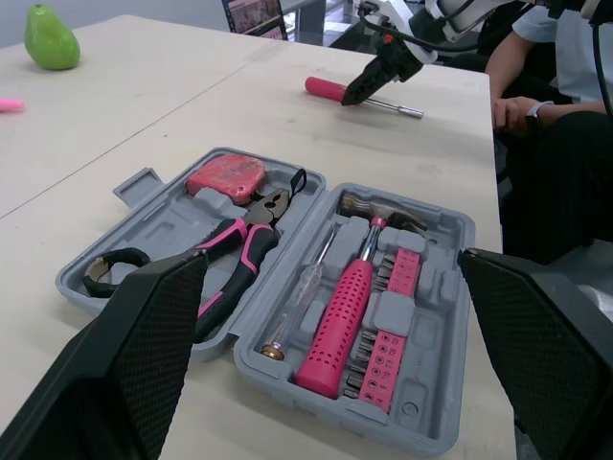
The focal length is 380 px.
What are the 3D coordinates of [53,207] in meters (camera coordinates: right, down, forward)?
(-0.223, -0.022, 0.327)

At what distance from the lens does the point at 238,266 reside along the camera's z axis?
252mm

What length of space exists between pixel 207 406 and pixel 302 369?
54 mm

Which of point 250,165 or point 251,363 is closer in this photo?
point 251,363

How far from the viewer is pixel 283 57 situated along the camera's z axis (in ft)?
2.307

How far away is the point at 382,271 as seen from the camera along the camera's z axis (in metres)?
0.263

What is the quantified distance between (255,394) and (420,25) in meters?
0.417

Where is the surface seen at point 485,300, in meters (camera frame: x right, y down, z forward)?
(0.043, 0.016, 0.088)

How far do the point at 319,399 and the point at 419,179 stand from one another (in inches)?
10.82

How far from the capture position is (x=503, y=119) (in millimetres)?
942

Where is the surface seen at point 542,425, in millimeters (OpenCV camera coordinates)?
(45, 36, 69)

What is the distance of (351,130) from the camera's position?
18.66 inches

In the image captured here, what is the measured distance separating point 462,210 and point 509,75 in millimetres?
975

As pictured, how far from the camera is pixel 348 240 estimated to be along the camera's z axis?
0.933 feet

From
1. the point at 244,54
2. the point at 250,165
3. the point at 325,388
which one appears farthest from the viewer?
the point at 244,54

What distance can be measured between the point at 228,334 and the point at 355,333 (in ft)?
0.248

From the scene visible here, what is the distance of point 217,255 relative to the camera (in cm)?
27.0

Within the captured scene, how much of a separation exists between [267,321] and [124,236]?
13.1cm

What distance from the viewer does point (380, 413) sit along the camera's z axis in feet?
0.595

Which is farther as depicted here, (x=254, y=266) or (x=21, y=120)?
(x=21, y=120)

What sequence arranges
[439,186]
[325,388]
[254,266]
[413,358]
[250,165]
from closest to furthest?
[325,388] → [413,358] → [254,266] → [250,165] → [439,186]

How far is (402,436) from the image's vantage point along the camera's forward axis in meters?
0.174

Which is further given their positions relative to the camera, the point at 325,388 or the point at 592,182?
the point at 592,182
